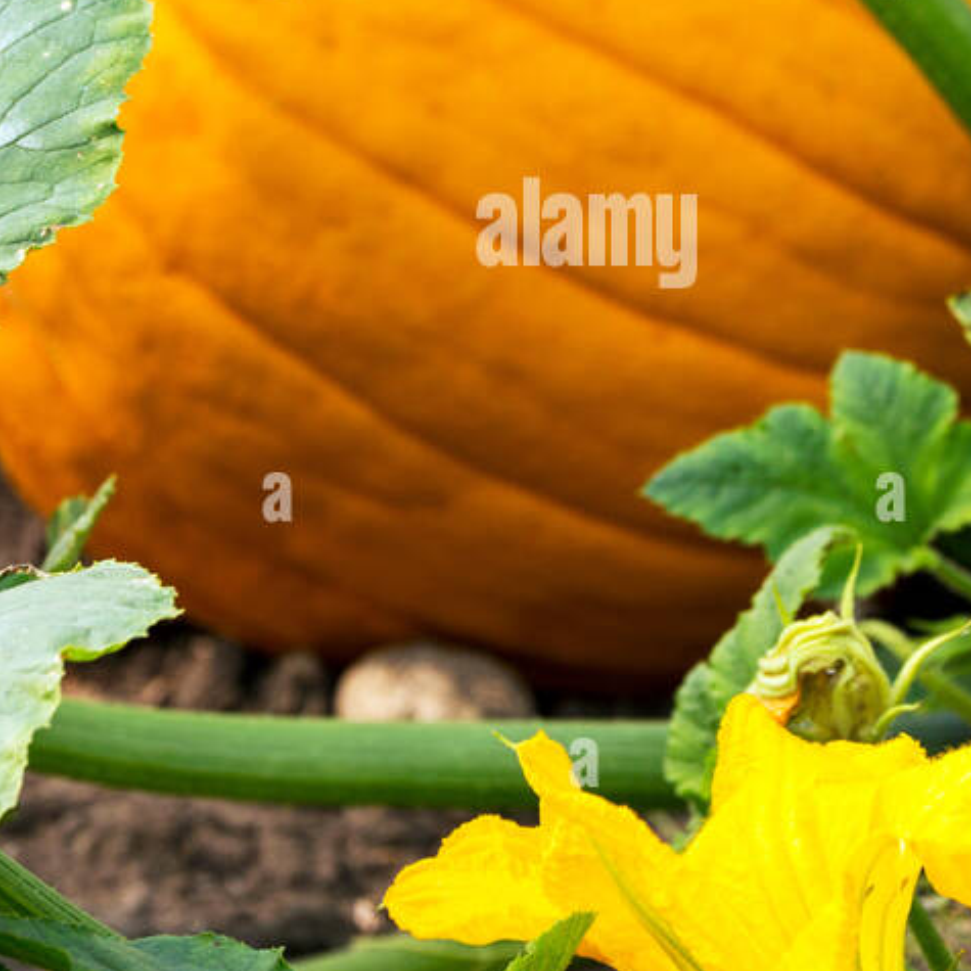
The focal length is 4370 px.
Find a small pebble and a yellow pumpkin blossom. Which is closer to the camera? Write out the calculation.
Small pebble: at (430, 685), depth ≈ 113.3 cm
Yellow pumpkin blossom: at (755, 898), depth ≈ 78.1 cm
Depths: 78.1 < 113.3
Answer: yellow pumpkin blossom
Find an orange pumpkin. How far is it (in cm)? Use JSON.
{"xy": [530, 39], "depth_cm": 110.4}
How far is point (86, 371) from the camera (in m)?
1.150
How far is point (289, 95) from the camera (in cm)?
111.0
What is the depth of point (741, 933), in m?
0.781
